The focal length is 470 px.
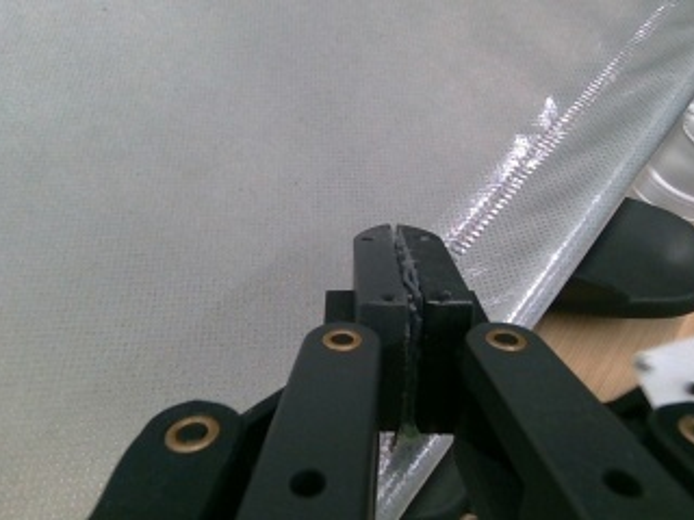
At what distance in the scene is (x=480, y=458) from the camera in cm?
7.2

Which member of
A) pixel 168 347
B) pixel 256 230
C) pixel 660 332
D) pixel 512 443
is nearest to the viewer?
pixel 512 443

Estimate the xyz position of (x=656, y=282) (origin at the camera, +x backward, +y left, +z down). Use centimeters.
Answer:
(-29.1, -19.2, 1.4)

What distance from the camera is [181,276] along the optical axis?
146mm

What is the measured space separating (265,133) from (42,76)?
79mm

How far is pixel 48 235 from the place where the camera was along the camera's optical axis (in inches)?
5.73

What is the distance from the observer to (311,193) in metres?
0.160

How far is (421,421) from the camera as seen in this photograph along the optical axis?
8.4 centimetres

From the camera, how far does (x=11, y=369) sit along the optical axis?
0.124 metres

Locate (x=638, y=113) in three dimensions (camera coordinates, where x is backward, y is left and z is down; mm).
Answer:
(-137, -86, -43)

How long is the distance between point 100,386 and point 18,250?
0.057 m

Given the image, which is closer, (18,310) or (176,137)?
(18,310)

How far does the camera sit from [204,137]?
6.36 inches

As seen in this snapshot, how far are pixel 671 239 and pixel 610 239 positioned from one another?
1.48 inches

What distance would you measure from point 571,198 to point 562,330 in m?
0.222

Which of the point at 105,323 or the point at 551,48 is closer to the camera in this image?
the point at 105,323

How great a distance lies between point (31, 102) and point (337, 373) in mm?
155

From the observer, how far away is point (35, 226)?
0.146 metres

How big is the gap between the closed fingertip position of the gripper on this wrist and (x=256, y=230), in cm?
6.0

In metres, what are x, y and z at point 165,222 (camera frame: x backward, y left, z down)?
(-0.152, 0.059, -0.012)

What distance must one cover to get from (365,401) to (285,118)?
0.422 ft

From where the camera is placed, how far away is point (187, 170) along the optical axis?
158 mm

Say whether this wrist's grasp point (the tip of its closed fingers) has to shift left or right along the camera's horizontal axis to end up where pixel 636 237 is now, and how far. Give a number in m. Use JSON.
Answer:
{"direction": "right", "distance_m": 0.180}

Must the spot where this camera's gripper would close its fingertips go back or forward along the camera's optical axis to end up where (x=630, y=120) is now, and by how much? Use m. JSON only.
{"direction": "forward", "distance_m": 0.024}

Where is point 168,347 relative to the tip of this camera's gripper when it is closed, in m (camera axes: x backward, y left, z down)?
(-0.017, 0.060, 0.018)

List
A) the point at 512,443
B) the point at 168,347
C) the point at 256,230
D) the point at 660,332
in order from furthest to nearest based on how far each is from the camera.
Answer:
1. the point at 660,332
2. the point at 256,230
3. the point at 168,347
4. the point at 512,443

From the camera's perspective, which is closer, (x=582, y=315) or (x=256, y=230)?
(x=256, y=230)
